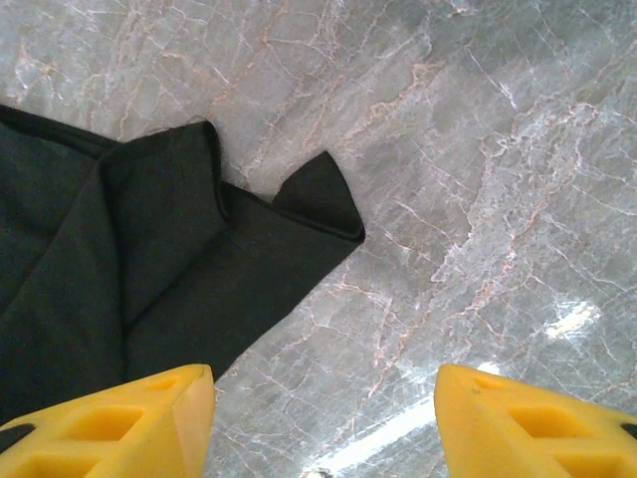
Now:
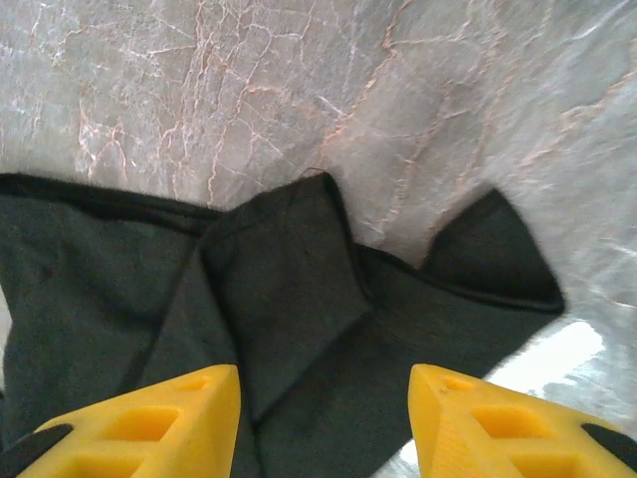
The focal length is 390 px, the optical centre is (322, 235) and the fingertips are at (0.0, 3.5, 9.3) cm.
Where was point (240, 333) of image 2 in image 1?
[124, 239]
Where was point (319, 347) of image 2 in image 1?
[185, 255]
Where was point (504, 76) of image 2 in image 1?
[337, 74]
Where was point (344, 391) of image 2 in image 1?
[199, 293]
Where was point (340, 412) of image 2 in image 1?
[194, 312]
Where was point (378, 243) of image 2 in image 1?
[243, 184]
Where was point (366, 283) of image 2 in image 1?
[227, 209]
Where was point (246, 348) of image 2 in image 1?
[127, 254]
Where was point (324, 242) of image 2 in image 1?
[200, 174]
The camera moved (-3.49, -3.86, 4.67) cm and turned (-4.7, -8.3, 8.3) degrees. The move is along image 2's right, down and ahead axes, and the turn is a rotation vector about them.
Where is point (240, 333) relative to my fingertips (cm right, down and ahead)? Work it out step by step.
Match in image 1: (124, 239)
Lens distortion: small
Without the rotation = (124, 239) rotated by (4.7, 8.3, -8.3) degrees = (191, 231)
Shift in y = 231 − 333 = -102 px
Pixels from centre = 231 − 235 = -4 px
Depth = (focal length × move down − pixels from centre × move ahead) ÷ shift = (390 × (-3.86) − (-4) × 4.67) ÷ (-102) = (-1505.4 − (-18.68)) ÷ (-102) = -1486.72 ÷ (-102) = 14.6 cm
Right of the camera = (x − centre x) × depth ÷ focal length = (240 − 322) × 14.6 ÷ 390 = -3.1 cm
Down from the camera = (y − centre y) × depth ÷ focal length = (333 − 235) × 14.6 ÷ 390 = 3.7 cm
From the fingertips = (right, down, depth) − fingertips = (-3.1, 3.7, 14.6) − (0.0, 3.5, 9.3) = (-3.1, 0.2, 5.3) cm
Between the fingers? no
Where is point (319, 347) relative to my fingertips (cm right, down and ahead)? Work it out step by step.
Match in image 1: (185, 255)
Lens distortion: small
Without the rotation = (185, 255) rotated by (4.7, 8.3, -8.3) degrees = (248, 238)
Shift in y = 238 − 347 = -109 px
Pixels from centre = 238 − 235 = 3 px
Depth = (focal length × move down − pixels from centre × move ahead) ÷ shift = (390 × (-3.86) − 3 × 4.67) ÷ (-109) = (-1505.4 − 14.01) ÷ (-109) = -1519.41 ÷ (-109) = 13.9 cm
Right of the camera = (x − centre x) × depth ÷ focal length = (319 − 322) × 13.9 ÷ 390 = -0.1 cm
Down from the camera = (y − centre y) × depth ÷ focal length = (347 − 235) × 13.9 ÷ 390 = 4.0 cm
From the fingertips = (right, down, depth) − fingertips = (-0.1, 4.0, 13.9) − (0.0, 3.5, 9.3) = (-0.1, 0.5, 4.6) cm
Between the fingers? no
